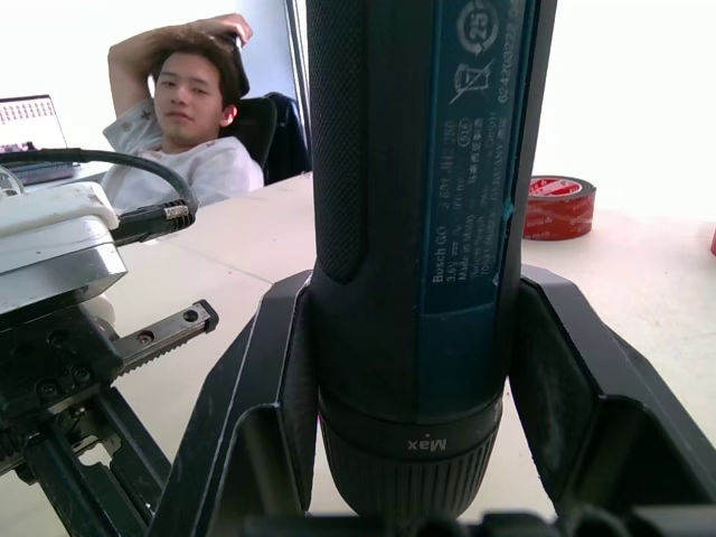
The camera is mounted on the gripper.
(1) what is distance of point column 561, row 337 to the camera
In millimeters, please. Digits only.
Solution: 65
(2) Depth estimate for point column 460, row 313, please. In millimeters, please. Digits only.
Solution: 68
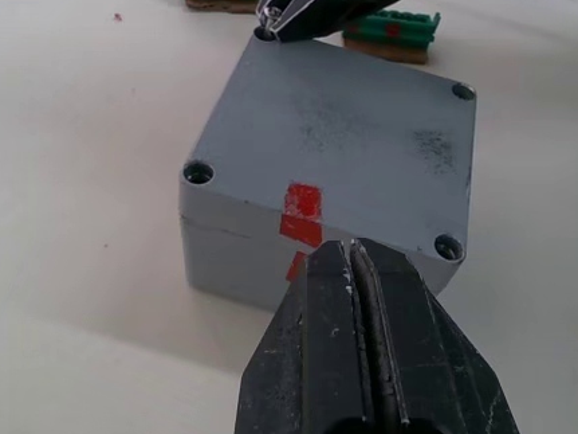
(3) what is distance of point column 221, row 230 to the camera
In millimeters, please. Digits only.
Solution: 140
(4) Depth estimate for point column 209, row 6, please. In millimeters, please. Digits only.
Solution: 257
